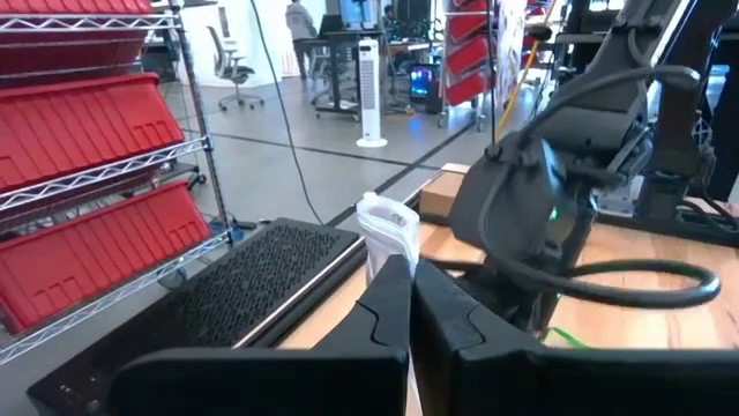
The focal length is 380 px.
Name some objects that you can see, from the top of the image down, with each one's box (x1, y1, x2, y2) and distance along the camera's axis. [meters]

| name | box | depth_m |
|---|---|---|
| red plastic bin | [448, 0, 487, 43] | 3.428 |
| metal wire shelf | [0, 14, 179, 34] | 0.744 |
| office chair | [208, 27, 264, 111] | 5.269 |
| black desk | [301, 30, 382, 117] | 3.902 |
| red plastic bin | [447, 36, 488, 75] | 3.464 |
| white tower fan | [357, 38, 387, 148] | 3.199 |
| red plastic bin | [446, 70, 493, 106] | 3.549 |
| red plastic bin | [0, 74, 184, 193] | 0.860 |
| metal wire shelf | [0, 138, 207, 211] | 0.776 |
| cardboard box | [419, 164, 469, 217] | 0.627 |
| red plastic bin | [0, 181, 210, 333] | 0.916 |
| black perforated panel | [29, 218, 358, 416] | 0.694 |

